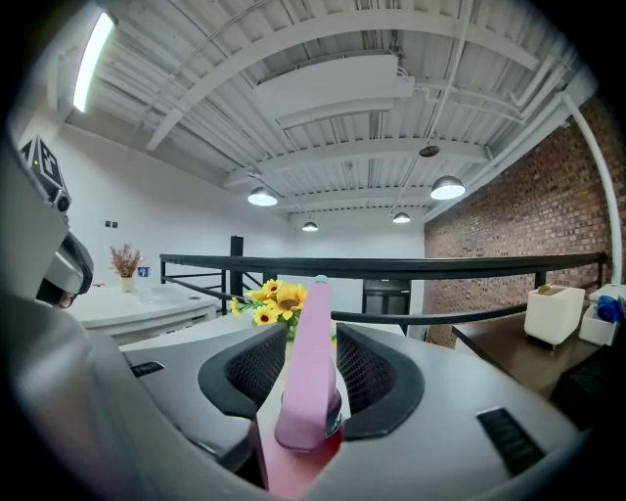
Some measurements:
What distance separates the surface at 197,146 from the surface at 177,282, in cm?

262 cm.

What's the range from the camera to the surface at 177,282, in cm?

104 cm.

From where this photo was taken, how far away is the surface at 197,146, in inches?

79 in.

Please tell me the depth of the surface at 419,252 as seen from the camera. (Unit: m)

4.30 m.

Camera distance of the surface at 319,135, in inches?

83 in.

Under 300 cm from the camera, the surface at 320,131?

Yes.

